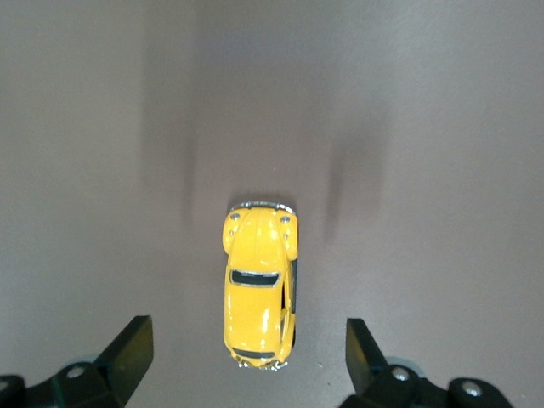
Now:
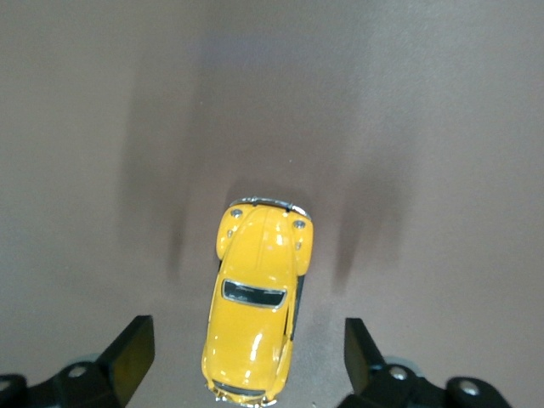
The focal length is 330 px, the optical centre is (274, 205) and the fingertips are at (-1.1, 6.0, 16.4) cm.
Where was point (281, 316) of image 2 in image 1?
[278, 293]
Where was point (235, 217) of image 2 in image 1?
[234, 220]
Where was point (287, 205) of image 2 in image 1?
[275, 205]
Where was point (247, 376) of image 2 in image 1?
[263, 344]
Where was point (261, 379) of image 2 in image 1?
[270, 344]
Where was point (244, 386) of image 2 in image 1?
[257, 350]
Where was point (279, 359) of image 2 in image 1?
[281, 328]
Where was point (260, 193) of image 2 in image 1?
[253, 197]
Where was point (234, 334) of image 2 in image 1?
[244, 311]
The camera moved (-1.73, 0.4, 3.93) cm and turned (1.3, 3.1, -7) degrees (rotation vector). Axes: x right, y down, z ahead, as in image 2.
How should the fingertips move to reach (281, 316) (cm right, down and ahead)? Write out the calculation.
Same point in image 1: (278, 293)
Lens distortion: small
Corrected for the turn = (278, 293) rotated by (-1.3, -3.1, 7) degrees = (249, 300)
Parallax in x = 249 - 281 = -32 px
Pixels from centre = 249 - 274 = -25 px
Depth = (focal length * move right - pixels from centre * move ahead) / parallax = (330 * (-1.73) - (-25) * 3.93) / (-32) = (-570.9 - (-98.25)) / (-32) = -472.65 / (-32) = 14.8 cm
Right of the camera = (x - centre x) * depth / focal length = (281 - 274) * 14.8 / 330 = 0.3 cm
Down from the camera = (y - centre y) * depth / focal length = (316 - 205) * 14.8 / 330 = 5.0 cm
From the fingertips = (right, down, depth) - fingertips = (0.3, 5.0, 14.8) - (-1.1, 6.0, 16.4) = (1.4, -1.0, -1.6) cm
Between the fingers? maybe
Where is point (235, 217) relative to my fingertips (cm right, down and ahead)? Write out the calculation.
Same point in image 1: (234, 220)
Lens distortion: small
Corrected for the turn = (234, 220) rotated by (-1.3, -3.1, 7) degrees = (214, 222)
Parallax in x = 214 - 235 = -21 px
Pixels from centre = 214 - 274 = -60 px
Depth = (focal length * move right - pixels from centre * move ahead) / parallax = (330 * (-1.73) - (-60) * 3.93) / (-21) = (-570.9 - (-235.8)) / (-21) = -335.1 / (-21) = 16.0 cm
Right of the camera = (x - centre x) * depth / focal length = (235 - 274) * 16.0 / 330 = -1.9 cm
Down from the camera = (y - centre y) * depth / focal length = (217 - 205) * 16.0 / 330 = 0.6 cm
From the fingertips = (right, down, depth) - fingertips = (-1.9, 0.6, 16.0) - (-1.1, 6.0, 16.4) = (-0.8, -5.4, -0.4) cm
Between the fingers? no
